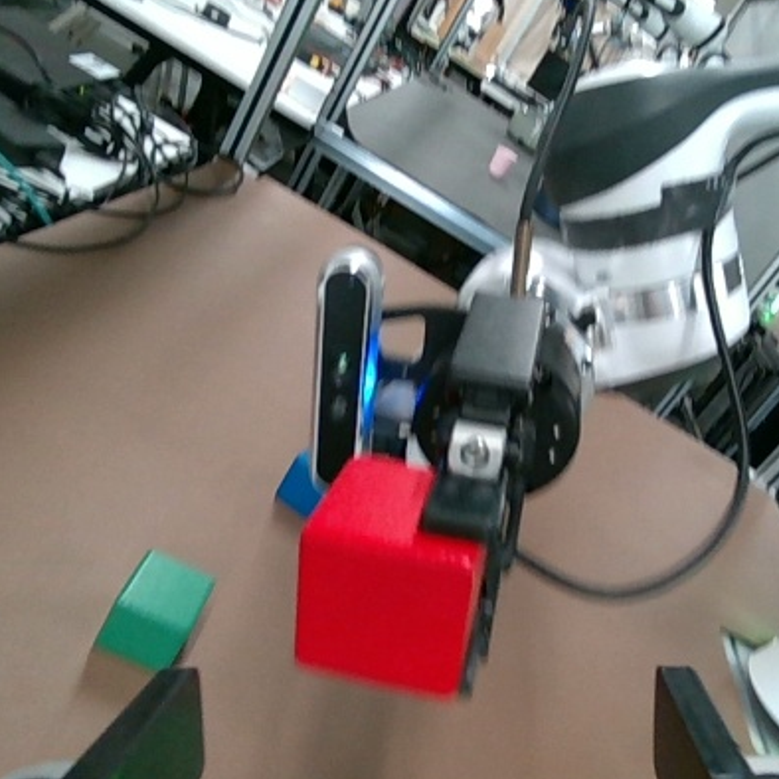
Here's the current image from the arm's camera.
Operator: Which one is more in the foreground, the green block at (149, 623) or the blue block at (295, 485)?
Robot: the green block
Operator: Tell me if the red block at (386, 592) would slide into a 12 cm opening without touching the sides.
Robot: yes
Operator: In this image, is the green block at (149, 623) narrower than 10 cm?
Robot: yes
Operator: Depth reading at the red block at (386, 592)?
Robot: approximately 28.2 cm
